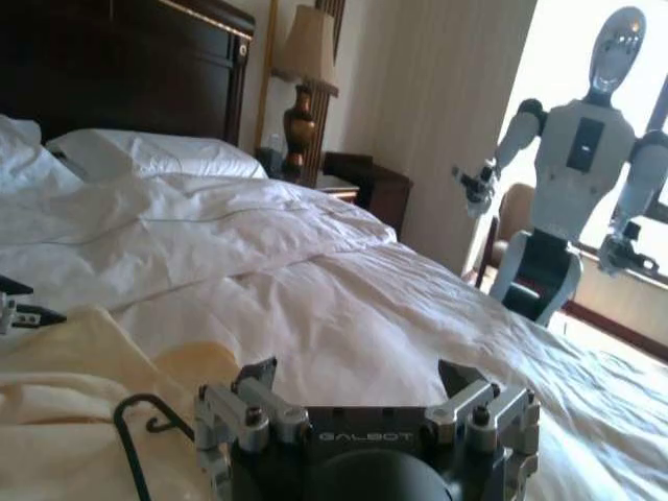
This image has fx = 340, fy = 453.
### the depth at the spot at pixel <613, 299> (feet)?
Roughly 10.9 ft

### the depth at the spot at pixel <148, 444> (feet)?
Roughly 1.4 ft

### the depth at the spot at pixel <616, 310> (feet)?
Roughly 10.8 ft

### the depth at the spot at pixel <99, 117> (feet)?
Roughly 4.7 ft

### the depth at the spot at pixel <235, 219> (feet)?
Roughly 3.2 ft

### the depth at the spot at pixel <126, 223> (feet)?
Roughly 2.5 ft

